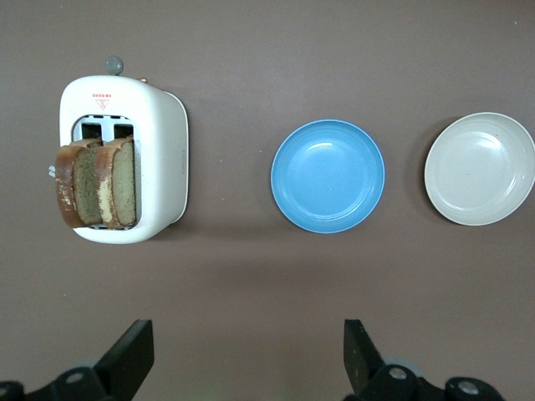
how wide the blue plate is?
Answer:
0.197 m
